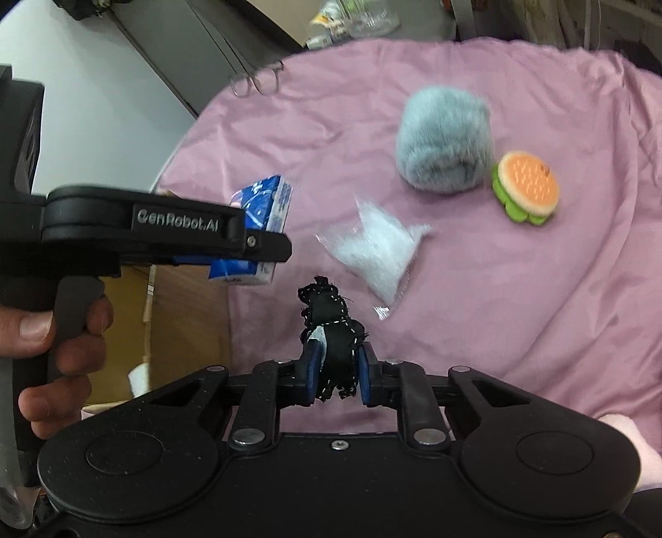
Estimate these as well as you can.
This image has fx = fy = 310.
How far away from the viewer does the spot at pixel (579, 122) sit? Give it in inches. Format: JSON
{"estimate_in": 8.9}
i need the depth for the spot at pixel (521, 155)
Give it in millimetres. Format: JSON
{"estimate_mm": 205}
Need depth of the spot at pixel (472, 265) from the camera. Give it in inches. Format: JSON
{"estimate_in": 8.5}
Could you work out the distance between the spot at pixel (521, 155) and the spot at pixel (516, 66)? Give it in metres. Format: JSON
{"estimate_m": 0.198}
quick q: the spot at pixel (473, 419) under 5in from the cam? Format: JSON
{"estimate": true}
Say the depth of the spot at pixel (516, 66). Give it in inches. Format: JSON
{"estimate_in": 10.9}
